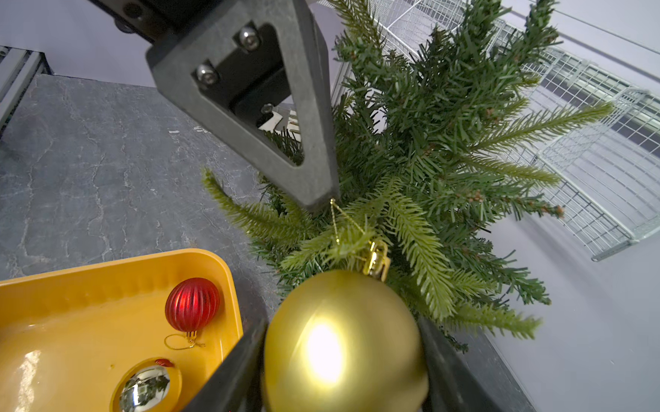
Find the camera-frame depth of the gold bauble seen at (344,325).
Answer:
7.1 cm
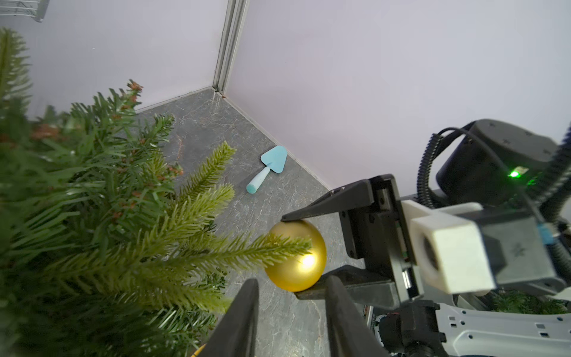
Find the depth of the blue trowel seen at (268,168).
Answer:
56.2 cm
